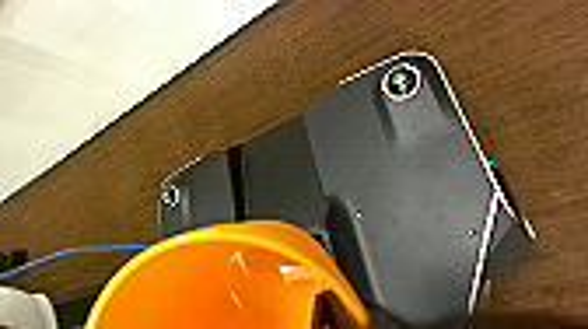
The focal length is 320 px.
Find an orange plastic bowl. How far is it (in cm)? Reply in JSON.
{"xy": [232, 281], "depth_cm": 15.5}
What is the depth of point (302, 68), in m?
0.789
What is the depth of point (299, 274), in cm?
13.9
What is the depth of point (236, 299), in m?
0.157
